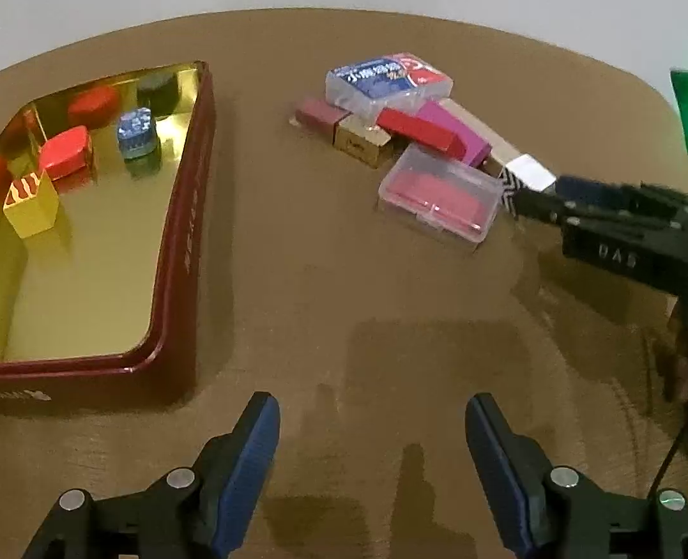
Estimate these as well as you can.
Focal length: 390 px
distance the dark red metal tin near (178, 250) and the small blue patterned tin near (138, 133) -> I'd say 15.0 centimetres.
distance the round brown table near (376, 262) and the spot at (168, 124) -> I'd say 21.6 centimetres.
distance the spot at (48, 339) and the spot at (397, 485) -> I'd say 22.6 centimetres.
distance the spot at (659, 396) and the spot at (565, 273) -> I'd say 11.3 centimetres.
